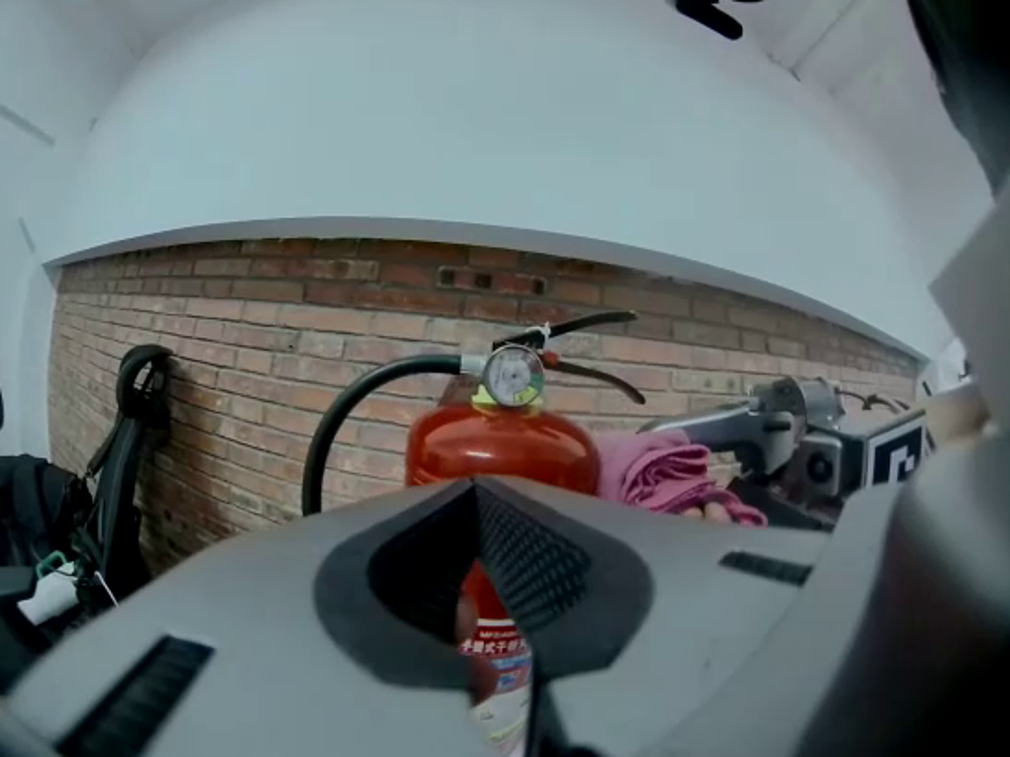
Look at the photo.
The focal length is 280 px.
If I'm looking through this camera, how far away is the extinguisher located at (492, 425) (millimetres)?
Approximately 154 mm.

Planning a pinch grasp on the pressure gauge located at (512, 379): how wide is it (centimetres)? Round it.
Approximately 4 cm.

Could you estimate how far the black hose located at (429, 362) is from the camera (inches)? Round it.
Approximately 7 in.

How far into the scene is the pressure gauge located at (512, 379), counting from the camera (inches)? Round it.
Approximately 6 in.

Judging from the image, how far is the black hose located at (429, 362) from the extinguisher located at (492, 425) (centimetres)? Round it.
Approximately 6 cm.

